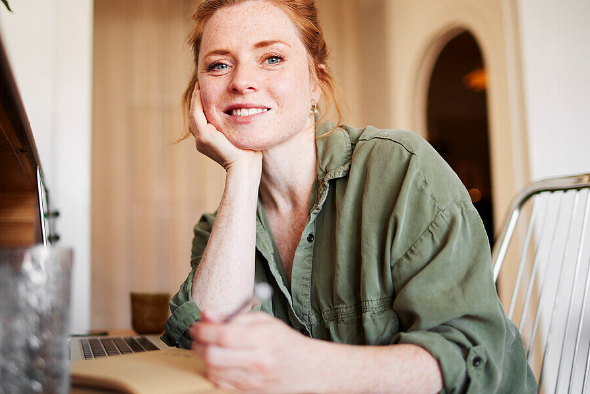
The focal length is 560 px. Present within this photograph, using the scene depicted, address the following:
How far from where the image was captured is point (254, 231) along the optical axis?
39.2 inches

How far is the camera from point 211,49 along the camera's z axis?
1047 mm

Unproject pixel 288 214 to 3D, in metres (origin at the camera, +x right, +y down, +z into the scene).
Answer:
(-0.01, 0.03, 1.13)

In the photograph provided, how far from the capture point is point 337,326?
92cm

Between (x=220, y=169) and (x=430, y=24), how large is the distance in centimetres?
174

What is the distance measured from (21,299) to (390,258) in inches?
21.6

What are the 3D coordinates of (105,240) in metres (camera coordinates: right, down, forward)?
(-1.22, 0.28, 3.54)

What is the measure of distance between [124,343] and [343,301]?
49cm

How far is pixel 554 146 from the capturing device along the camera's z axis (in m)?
2.68

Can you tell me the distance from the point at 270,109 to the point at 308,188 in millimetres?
179

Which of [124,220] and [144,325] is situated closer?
[144,325]

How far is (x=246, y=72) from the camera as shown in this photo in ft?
3.30

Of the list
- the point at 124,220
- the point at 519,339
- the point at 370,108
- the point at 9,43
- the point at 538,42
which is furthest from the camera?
the point at 370,108

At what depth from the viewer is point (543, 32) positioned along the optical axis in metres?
2.73

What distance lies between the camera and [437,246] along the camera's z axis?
2.54ft

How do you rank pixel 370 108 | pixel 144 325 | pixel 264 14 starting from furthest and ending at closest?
pixel 370 108
pixel 144 325
pixel 264 14

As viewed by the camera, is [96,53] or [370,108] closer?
[96,53]

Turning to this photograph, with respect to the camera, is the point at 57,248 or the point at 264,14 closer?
the point at 57,248

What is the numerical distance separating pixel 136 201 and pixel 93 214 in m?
0.27

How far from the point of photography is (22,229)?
1166 mm

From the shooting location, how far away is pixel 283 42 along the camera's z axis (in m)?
1.05

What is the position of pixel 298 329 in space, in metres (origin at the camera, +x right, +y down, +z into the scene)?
(0.01, 0.24, 0.99)

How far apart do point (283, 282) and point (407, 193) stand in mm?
321
